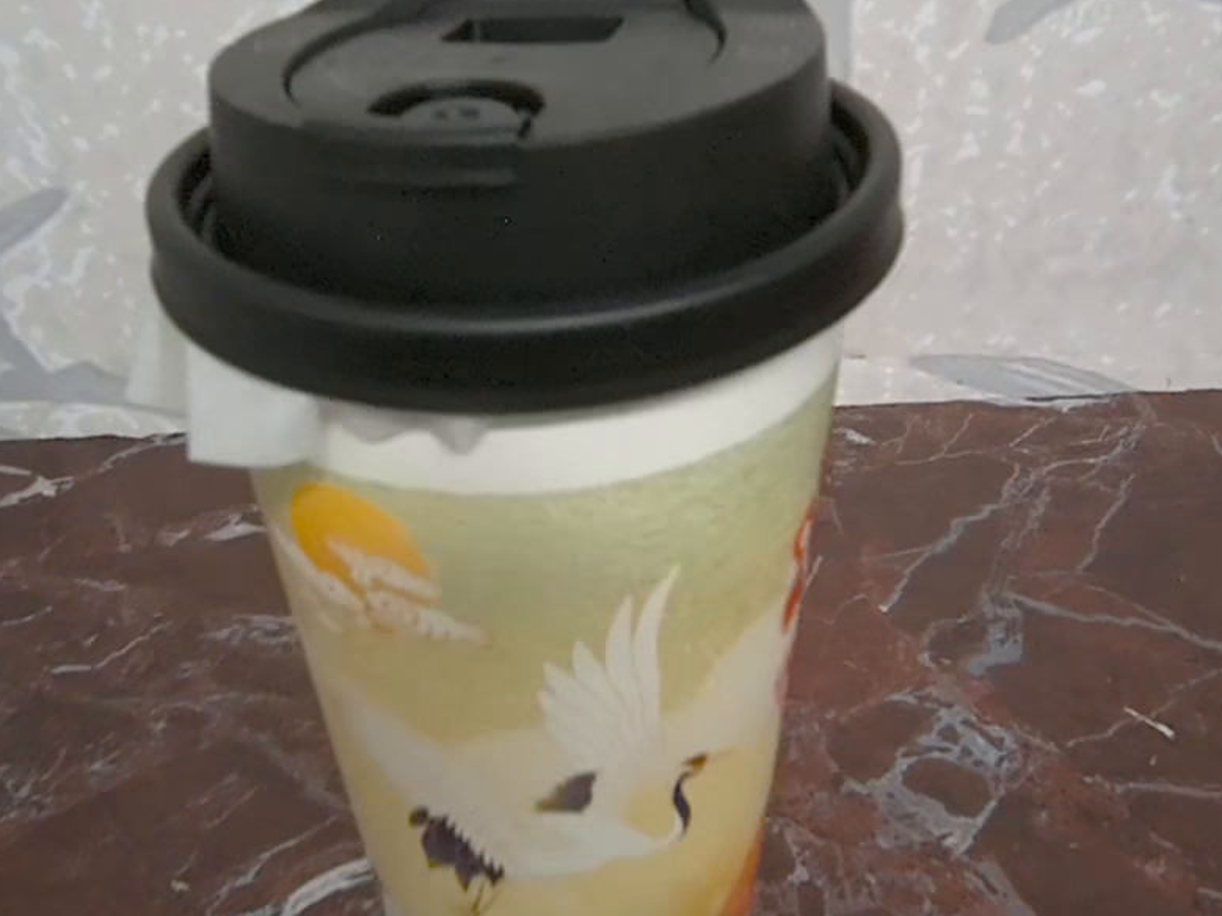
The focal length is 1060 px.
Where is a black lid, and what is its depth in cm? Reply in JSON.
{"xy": [537, 184], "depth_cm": 9.8}
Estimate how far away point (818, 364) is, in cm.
11.6
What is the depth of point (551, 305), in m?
0.098
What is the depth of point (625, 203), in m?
0.100
